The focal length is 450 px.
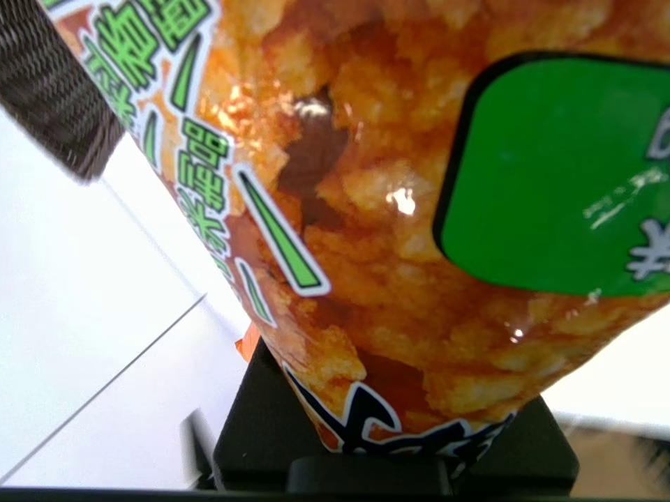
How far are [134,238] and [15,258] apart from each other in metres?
0.15

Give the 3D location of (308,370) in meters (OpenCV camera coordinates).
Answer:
(-0.004, 0.017, 0.065)

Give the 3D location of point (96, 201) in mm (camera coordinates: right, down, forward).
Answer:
(-352, -74, 661)

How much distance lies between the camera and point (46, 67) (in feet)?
1.38

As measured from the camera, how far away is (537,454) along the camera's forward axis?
7.8 cm

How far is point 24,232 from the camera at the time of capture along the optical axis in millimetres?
600

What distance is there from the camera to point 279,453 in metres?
0.07

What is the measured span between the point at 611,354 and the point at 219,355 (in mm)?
588

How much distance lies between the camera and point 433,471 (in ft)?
0.23

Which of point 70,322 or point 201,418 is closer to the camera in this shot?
point 70,322

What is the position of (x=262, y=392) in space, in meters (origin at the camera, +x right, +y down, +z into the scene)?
(-0.014, 0.027, 0.085)

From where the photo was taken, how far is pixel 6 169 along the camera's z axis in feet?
1.96

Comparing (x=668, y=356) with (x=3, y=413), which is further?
(x=3, y=413)

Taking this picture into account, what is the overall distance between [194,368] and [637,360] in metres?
0.61

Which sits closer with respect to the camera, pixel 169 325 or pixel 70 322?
pixel 70 322

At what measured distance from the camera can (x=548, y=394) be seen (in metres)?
0.36

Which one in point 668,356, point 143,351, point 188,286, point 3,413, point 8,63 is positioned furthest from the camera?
point 188,286

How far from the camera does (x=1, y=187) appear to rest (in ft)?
1.94

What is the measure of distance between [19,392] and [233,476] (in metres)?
0.65

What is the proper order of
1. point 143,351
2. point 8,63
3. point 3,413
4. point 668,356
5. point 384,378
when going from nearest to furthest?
1. point 384,378
2. point 668,356
3. point 8,63
4. point 3,413
5. point 143,351

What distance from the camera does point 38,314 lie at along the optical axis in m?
0.60

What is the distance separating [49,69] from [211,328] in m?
0.44

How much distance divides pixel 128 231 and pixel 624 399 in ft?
2.12
